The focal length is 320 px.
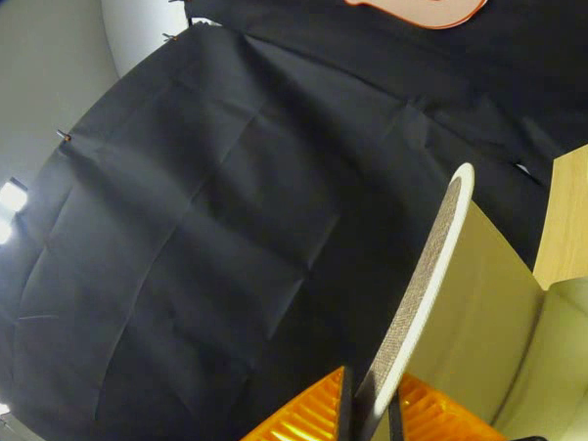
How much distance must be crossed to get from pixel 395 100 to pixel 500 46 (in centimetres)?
36.7

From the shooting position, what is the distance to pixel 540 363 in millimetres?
183

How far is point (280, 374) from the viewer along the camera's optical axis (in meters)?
0.744

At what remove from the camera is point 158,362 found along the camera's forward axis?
767 millimetres

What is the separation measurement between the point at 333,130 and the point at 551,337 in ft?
2.646

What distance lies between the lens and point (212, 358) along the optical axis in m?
0.762

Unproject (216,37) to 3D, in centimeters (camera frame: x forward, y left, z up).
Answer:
(95.5, 31.9, 74.2)

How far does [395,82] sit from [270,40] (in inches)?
17.63

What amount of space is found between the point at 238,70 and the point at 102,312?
0.936m

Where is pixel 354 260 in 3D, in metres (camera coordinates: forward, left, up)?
(0.807, -0.154, -0.118)

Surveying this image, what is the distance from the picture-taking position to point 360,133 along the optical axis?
85.3 cm

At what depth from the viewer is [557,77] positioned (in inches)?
18.43

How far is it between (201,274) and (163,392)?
1.382 feet

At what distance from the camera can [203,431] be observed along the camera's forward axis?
70.5 centimetres

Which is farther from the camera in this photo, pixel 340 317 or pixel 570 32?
pixel 340 317

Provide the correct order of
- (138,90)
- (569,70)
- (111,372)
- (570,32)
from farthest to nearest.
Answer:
(138,90) → (111,372) → (569,70) → (570,32)

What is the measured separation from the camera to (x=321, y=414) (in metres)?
0.093

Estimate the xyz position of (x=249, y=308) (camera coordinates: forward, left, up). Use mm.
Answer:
(790, 120, -253)

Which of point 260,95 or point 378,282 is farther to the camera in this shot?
point 260,95

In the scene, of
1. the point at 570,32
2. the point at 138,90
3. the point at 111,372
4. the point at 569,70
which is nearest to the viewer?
the point at 570,32

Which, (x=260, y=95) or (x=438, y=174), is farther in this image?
(x=260, y=95)

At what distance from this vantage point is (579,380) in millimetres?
188

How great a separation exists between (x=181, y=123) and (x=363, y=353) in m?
0.924
